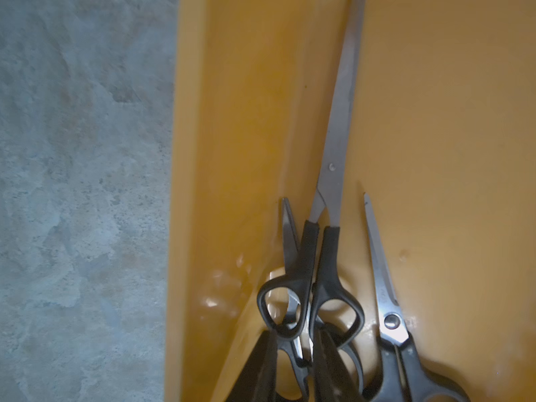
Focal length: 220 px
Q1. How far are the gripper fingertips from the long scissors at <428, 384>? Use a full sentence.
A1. Distance from the claw tips to the long scissors at <428, 384> is estimated at 75 mm.

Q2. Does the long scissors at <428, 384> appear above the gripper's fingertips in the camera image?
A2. No.

